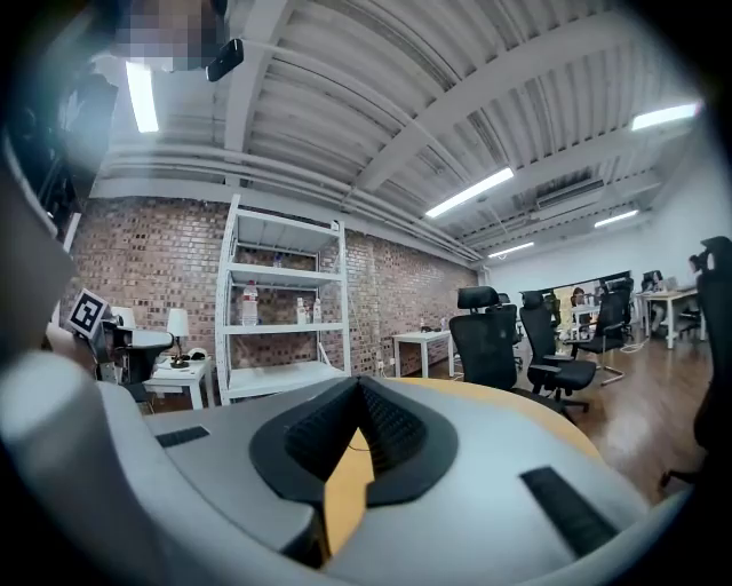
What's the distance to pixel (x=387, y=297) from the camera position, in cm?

250.3

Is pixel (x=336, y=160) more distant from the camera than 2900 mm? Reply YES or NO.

NO

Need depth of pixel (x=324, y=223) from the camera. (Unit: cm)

209.5

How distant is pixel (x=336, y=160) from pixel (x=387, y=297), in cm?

190.5

